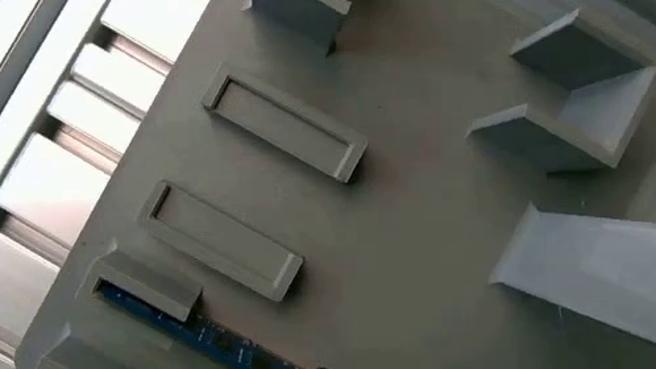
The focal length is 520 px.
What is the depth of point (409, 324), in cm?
19.3
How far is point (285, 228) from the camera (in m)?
0.19
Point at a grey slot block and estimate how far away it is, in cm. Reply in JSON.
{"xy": [241, 99], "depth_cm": 18.1}
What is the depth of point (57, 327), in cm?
19.0
